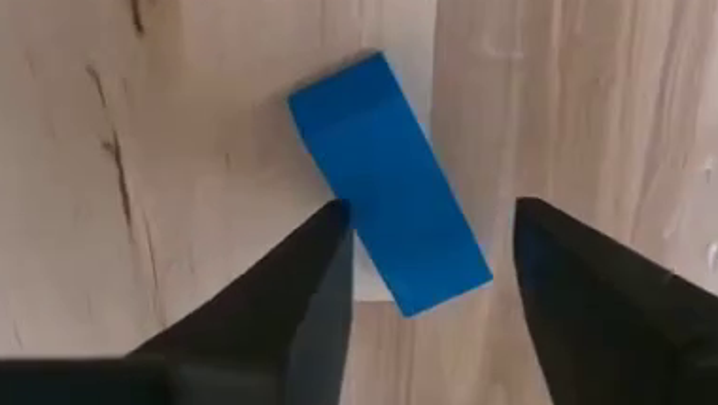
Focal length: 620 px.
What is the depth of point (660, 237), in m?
0.13
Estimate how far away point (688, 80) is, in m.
0.12
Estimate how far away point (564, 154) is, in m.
0.12
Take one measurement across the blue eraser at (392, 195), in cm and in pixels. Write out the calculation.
Real size ≈ 4.6 cm
Edge pixels: (333, 76), (444, 299)
Size in pixels = √((444 − 333)² + (299 − 76)²) = 249 px
